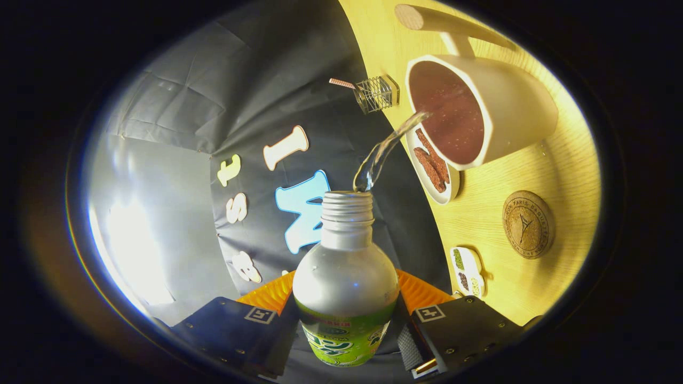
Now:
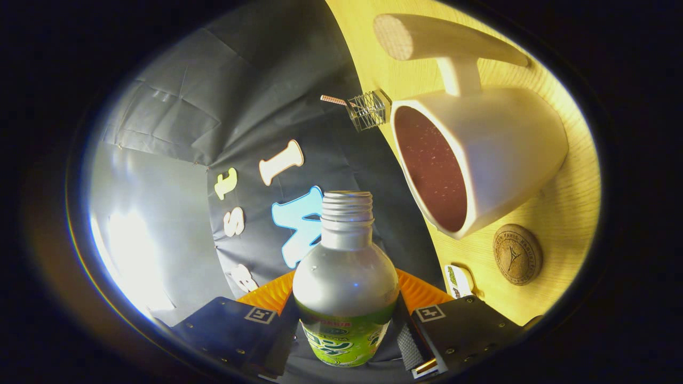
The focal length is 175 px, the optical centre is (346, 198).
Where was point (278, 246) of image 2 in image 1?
[281, 231]
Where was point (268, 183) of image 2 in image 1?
[272, 168]
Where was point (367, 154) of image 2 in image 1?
[372, 140]
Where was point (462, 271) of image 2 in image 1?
[469, 252]
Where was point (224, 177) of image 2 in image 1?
[227, 164]
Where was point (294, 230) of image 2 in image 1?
[298, 214]
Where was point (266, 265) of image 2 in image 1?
[268, 251]
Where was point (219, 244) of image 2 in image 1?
[221, 231]
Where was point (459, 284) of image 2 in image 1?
[466, 267]
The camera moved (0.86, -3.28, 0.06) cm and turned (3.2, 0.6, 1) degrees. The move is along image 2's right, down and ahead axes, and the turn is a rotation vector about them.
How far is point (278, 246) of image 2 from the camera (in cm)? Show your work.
In image 1: (281, 231)
Lens distortion: too large to triangulate
Depth ≈ 74.7 cm
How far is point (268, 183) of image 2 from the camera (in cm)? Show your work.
In image 1: (272, 168)
Lens distortion: too large to triangulate
Depth ≈ 84.1 cm
